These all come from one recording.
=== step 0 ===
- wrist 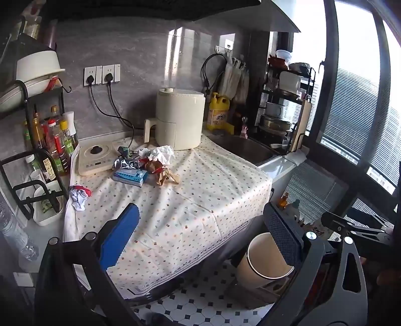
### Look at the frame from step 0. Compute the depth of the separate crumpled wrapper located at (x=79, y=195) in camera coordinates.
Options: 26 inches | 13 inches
13 inches

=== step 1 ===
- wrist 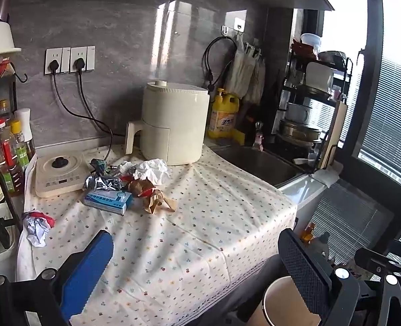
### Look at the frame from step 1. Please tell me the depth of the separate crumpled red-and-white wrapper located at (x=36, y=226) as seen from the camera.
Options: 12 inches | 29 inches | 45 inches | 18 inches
12 inches

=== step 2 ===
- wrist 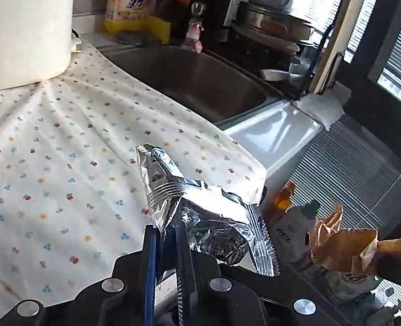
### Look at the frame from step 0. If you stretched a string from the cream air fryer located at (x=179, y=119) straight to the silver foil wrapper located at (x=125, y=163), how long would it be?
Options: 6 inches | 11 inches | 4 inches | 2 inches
11 inches

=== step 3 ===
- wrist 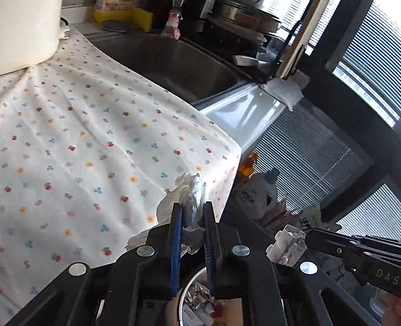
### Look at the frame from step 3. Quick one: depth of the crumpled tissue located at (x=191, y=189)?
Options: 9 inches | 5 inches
5 inches

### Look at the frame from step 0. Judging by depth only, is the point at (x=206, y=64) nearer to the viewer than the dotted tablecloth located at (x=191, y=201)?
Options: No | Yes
No

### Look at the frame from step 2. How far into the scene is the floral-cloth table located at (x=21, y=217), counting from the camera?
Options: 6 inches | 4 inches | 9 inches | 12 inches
9 inches

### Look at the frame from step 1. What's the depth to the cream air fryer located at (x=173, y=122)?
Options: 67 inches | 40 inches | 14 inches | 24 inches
24 inches

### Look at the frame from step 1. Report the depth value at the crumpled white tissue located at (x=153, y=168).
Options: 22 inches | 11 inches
22 inches

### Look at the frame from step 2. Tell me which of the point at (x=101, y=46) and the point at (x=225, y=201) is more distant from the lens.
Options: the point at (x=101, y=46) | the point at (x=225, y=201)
the point at (x=101, y=46)

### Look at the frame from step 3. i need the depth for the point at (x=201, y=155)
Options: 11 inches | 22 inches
11 inches

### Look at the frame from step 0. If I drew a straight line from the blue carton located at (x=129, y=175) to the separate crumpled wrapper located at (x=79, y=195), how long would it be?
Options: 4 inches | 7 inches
7 inches

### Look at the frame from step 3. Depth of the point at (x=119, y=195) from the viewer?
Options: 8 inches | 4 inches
8 inches

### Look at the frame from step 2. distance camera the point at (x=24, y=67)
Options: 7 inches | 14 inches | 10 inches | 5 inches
14 inches

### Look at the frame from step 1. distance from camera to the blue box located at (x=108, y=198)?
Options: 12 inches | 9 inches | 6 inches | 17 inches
17 inches

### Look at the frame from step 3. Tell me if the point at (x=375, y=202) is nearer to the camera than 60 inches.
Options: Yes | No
Yes

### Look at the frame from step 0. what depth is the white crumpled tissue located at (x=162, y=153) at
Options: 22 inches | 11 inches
22 inches

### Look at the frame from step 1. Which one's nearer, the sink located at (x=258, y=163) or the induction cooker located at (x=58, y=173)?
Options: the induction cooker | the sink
the induction cooker

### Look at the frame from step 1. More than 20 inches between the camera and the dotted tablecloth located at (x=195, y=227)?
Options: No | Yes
No

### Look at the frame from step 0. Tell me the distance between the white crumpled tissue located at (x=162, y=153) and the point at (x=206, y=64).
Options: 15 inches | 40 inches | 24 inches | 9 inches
24 inches

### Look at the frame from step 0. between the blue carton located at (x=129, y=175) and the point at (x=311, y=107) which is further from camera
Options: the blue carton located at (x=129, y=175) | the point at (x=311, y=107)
the point at (x=311, y=107)

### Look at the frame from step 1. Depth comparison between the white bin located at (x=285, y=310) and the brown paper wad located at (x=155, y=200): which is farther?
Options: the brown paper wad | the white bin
the white bin

